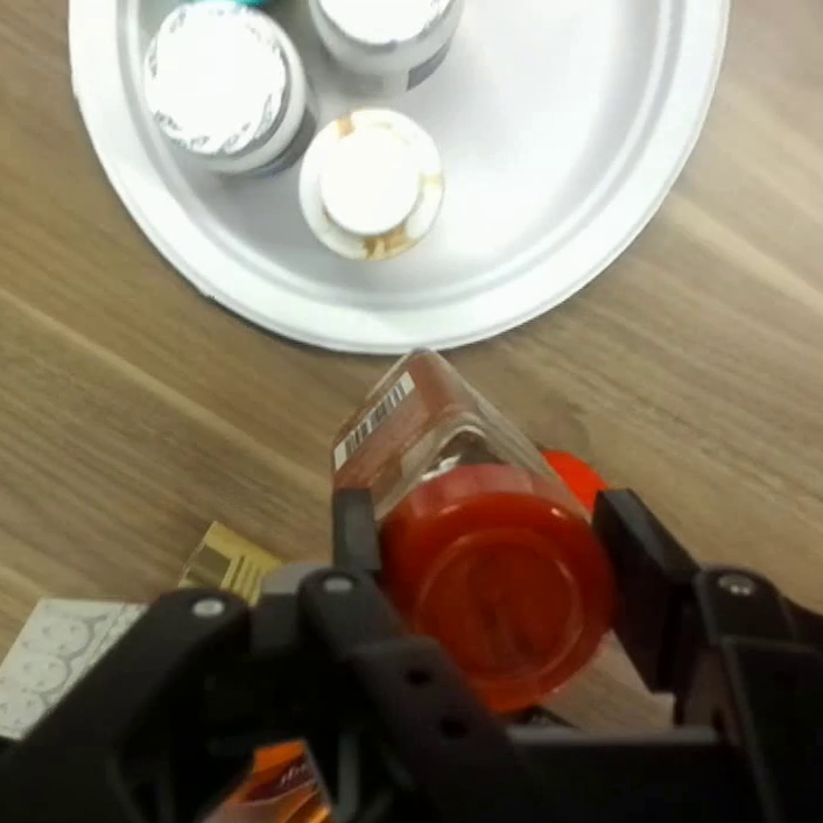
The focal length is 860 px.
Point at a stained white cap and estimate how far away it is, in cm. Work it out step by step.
Pixel: (371, 188)
Edge pixels: (371, 110), (371, 259)
Size in pixels = 259 - 110 = 149 px
True size ≈ 4.1 cm
Distance = focal length × true size / size in pixels = 860 × 4.1 / 149 = 23.7 cm
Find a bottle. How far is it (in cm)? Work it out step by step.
Pixel: (226, 91)
Edge pixels: (142, 87), (309, 87)
Size in pixels = 309 - 142 = 167 px
True size ≈ 4.7 cm
Distance = focal length × true size / size in pixels = 860 × 4.7 / 167 = 24.2 cm
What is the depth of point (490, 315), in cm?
30.9
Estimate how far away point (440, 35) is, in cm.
23.8
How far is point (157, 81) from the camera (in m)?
0.233
